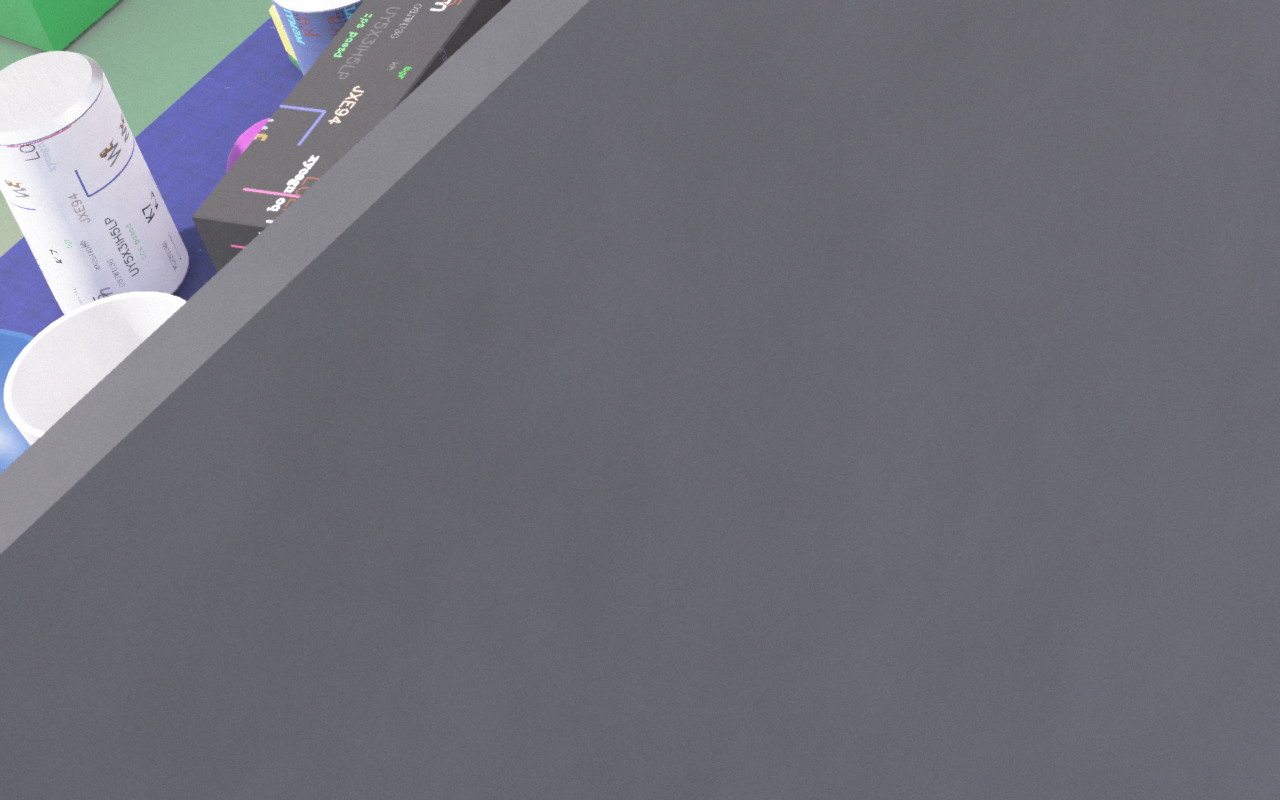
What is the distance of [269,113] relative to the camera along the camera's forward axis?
1870 millimetres

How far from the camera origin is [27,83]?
1724 mm

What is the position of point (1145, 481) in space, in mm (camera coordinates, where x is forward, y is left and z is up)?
(1160, -157, -25)

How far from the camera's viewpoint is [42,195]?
5.636 ft

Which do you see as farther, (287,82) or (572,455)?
(287,82)

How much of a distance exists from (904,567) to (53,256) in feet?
2.516

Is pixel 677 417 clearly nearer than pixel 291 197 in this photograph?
Yes

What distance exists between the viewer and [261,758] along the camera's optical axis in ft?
2.929

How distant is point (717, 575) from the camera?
1008 millimetres

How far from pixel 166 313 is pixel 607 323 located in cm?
68.2

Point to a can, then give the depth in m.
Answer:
[82, 184], 1.717 m

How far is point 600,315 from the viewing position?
940mm

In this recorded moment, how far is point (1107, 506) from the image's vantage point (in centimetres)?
114.7

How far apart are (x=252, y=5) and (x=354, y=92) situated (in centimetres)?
171.1

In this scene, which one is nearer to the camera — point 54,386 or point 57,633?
point 57,633

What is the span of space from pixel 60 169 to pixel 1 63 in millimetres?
1543

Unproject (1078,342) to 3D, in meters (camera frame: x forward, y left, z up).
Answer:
(1.109, -0.130, 0.017)

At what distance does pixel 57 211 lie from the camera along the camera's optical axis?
172.4cm
